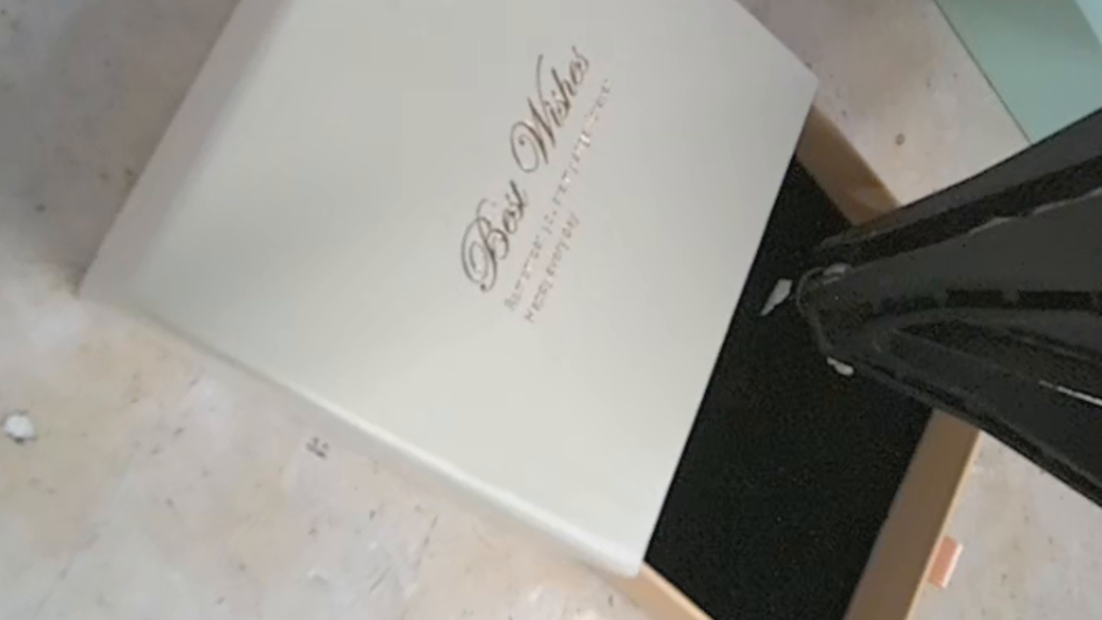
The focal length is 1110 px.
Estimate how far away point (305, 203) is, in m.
0.15
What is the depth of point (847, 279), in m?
0.20
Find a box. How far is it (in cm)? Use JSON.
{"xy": [488, 188], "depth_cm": 16.6}
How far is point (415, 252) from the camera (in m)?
0.16
